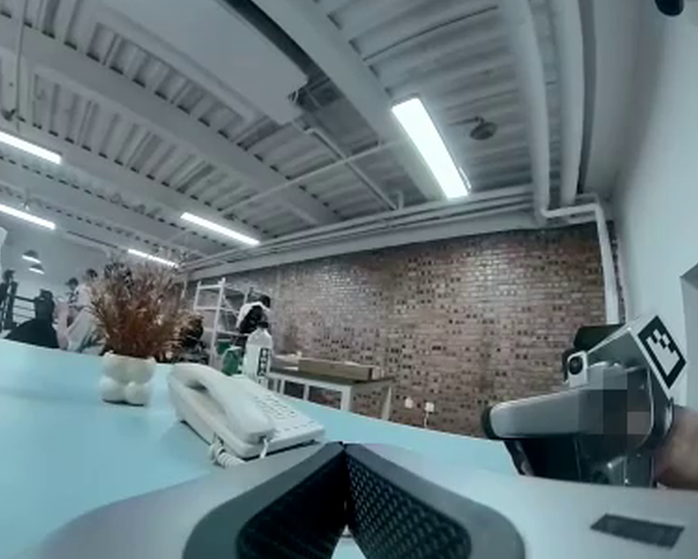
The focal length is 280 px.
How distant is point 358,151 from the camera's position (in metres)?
2.94

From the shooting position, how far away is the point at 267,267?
5459mm

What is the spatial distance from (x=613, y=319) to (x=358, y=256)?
3.46 meters

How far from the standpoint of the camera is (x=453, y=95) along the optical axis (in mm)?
2167

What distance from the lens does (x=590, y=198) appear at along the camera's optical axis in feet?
8.16

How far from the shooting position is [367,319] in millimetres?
4069

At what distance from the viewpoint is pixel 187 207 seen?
12.731 feet

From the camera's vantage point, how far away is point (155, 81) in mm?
1944

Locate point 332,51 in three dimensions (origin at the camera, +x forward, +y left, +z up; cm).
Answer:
(160.3, 11.3, 151.3)

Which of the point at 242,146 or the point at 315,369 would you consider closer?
the point at 315,369

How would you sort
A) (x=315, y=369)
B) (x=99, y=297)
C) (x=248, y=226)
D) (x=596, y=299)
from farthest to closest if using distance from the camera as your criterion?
(x=248, y=226)
(x=596, y=299)
(x=315, y=369)
(x=99, y=297)

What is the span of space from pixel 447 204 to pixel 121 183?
4172mm

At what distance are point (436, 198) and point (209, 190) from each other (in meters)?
3.12

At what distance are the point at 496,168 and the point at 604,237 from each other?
1414 mm

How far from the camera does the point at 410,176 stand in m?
3.02

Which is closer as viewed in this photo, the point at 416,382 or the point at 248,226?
the point at 416,382

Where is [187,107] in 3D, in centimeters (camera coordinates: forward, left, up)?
(230.4, 154.8, 168.5)

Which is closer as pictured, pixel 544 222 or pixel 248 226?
pixel 544 222

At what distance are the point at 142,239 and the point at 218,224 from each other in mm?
2427

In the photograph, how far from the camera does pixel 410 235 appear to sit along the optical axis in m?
3.85

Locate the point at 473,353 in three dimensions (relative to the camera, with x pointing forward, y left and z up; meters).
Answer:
(3.167, -1.521, -0.881)

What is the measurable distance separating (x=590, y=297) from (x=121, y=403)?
3893mm

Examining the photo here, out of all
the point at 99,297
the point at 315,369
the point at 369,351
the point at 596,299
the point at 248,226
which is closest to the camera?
the point at 99,297
